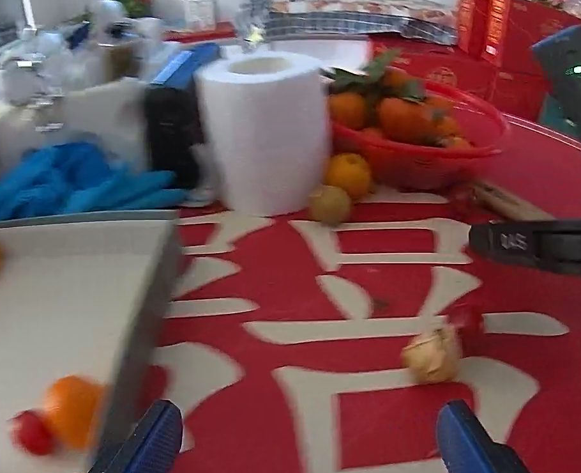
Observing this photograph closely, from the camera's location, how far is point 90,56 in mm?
242

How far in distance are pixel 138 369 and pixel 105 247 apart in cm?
10.7

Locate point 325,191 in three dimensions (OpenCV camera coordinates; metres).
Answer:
(0.022, -0.030, 0.256)

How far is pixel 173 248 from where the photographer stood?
22.3 cm

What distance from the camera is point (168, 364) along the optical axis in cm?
18.7

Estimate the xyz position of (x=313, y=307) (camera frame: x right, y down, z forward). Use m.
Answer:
(0.012, 0.039, 0.212)

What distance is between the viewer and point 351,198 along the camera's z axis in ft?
0.885

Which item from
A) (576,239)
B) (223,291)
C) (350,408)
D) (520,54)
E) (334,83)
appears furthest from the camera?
(520,54)

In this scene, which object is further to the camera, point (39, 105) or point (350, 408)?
point (39, 105)

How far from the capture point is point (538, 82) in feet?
3.888

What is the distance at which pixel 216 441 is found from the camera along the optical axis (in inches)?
6.11

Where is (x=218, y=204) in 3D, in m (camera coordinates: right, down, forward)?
(-0.053, -0.025, 0.290)

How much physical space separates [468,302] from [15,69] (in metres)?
0.350

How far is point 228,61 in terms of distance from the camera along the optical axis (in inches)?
10.04

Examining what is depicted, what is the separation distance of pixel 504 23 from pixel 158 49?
1296 mm

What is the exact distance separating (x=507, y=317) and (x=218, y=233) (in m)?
0.192

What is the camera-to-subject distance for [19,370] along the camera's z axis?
181mm

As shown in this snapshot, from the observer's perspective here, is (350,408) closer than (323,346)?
Yes

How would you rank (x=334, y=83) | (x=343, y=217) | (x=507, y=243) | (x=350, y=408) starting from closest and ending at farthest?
(x=507, y=243) → (x=350, y=408) → (x=343, y=217) → (x=334, y=83)

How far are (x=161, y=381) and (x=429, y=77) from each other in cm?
138.1

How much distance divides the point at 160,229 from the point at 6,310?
0.128 m

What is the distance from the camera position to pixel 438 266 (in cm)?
23.2
